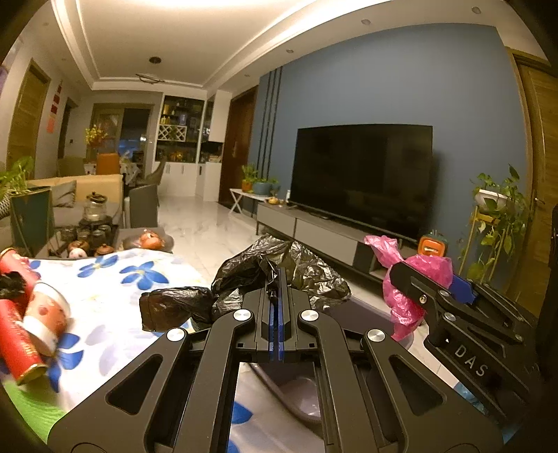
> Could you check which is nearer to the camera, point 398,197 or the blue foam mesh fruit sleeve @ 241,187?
I can't tell, because I don't see any blue foam mesh fruit sleeve.
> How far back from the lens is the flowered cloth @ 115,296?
0.7 feet
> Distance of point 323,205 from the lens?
6.4 feet
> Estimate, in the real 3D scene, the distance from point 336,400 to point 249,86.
13.9 feet
